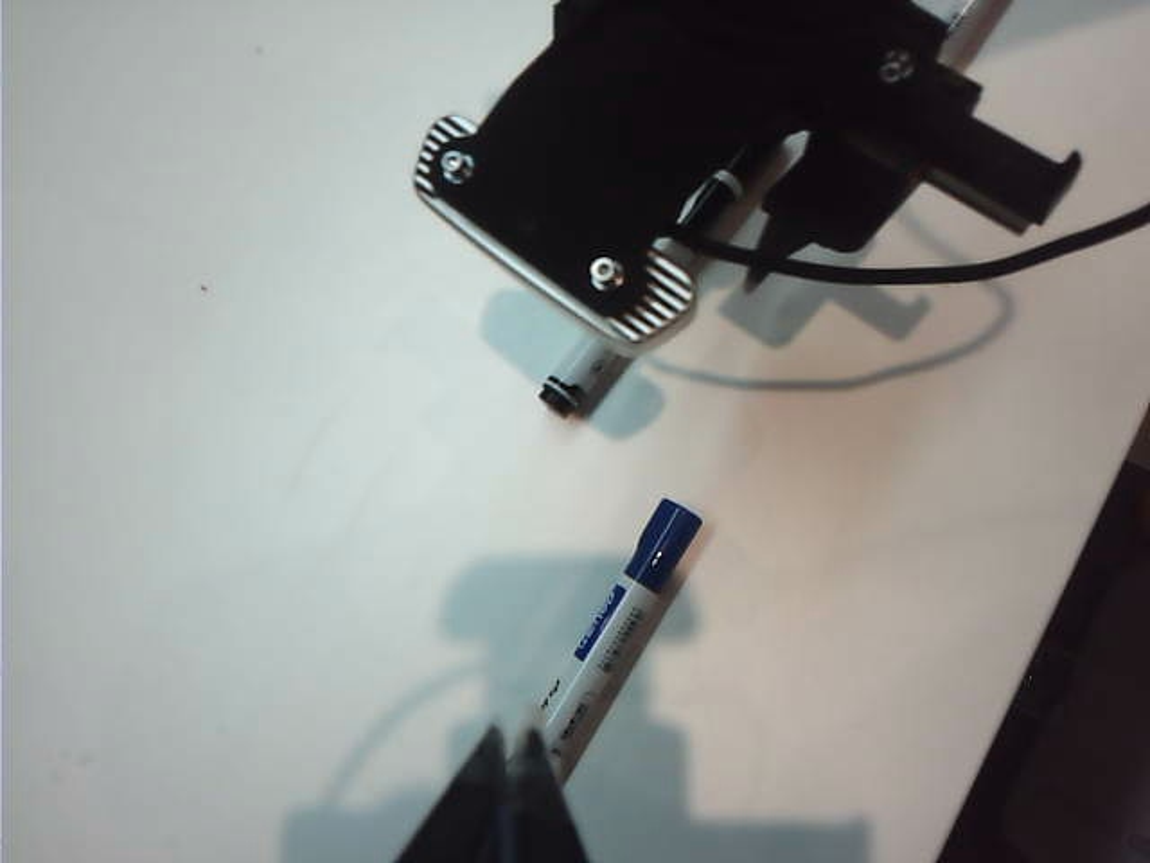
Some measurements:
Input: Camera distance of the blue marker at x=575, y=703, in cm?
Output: roughly 28.0 centimetres
